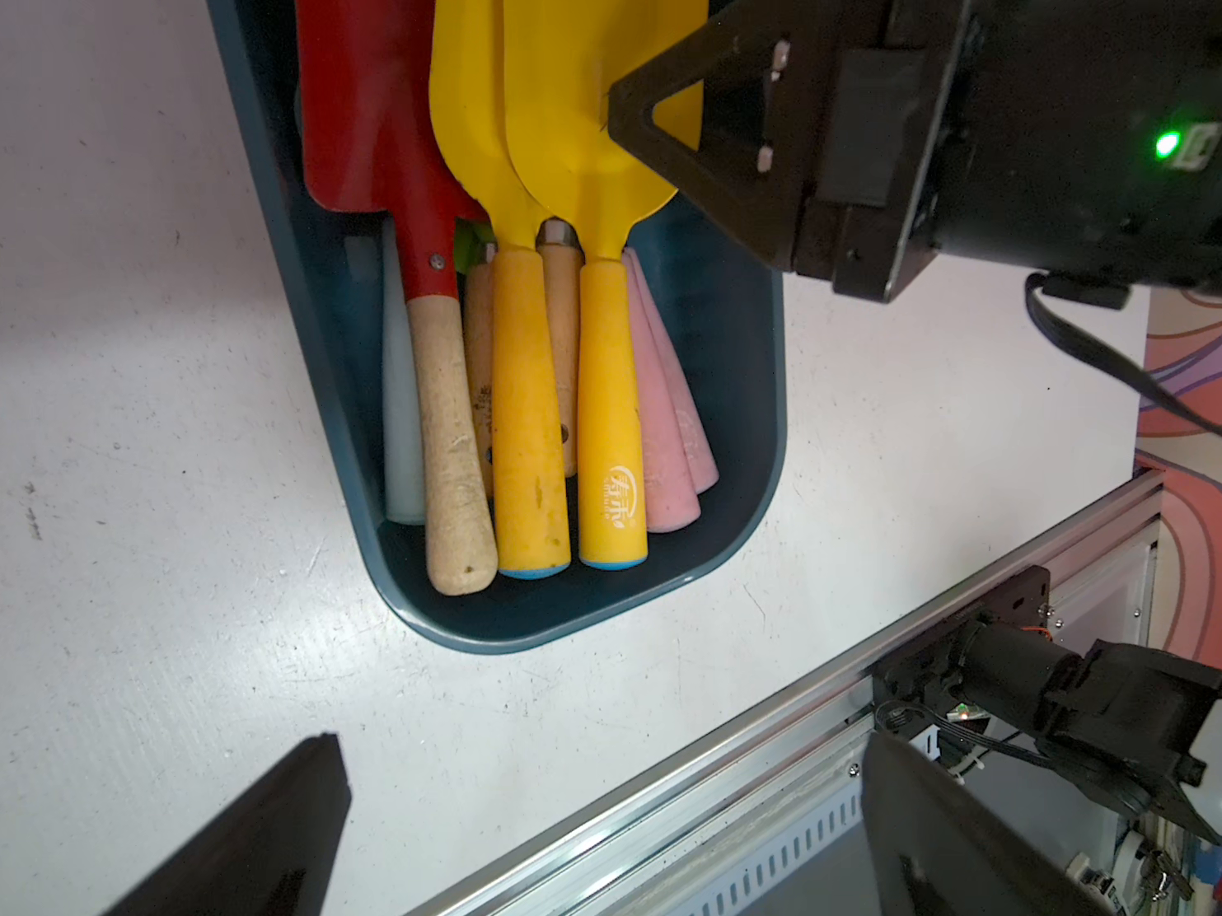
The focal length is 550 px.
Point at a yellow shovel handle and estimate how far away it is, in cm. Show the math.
Position in the image: (609, 418)
Opposite edges: (579, 410), (639, 409)
Span in the image = √((639 − 579)² + (410 − 409)²) = 60 px
Actual span ≈ 2.1 cm
Depth = focal length × actual span ÷ span in the image = 550 × 2.1 ÷ 60 = 19.2 cm
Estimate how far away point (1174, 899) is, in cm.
64.2
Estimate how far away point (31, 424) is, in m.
0.173
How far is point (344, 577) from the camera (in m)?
0.223
